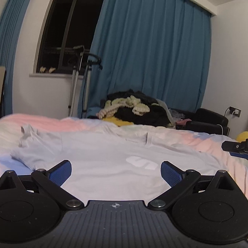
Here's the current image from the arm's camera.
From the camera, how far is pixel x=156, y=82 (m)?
1.71 m
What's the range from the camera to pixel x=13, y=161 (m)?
0.28 m
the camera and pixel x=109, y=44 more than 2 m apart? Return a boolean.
false
